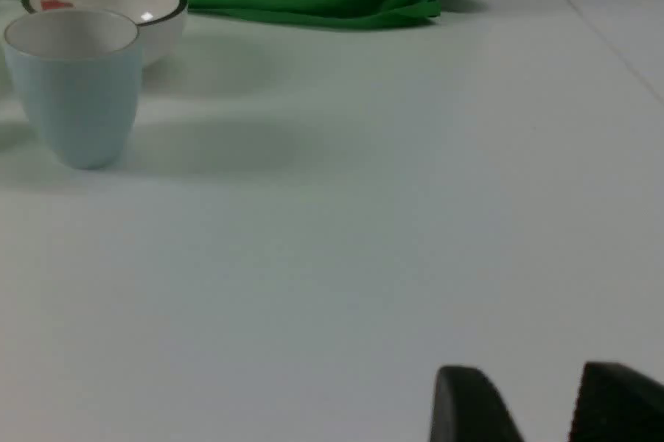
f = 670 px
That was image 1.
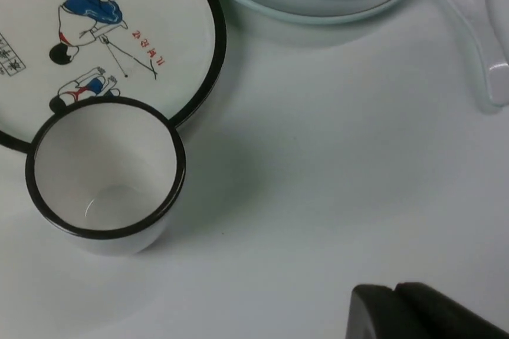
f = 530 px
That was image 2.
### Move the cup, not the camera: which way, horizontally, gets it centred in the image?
right

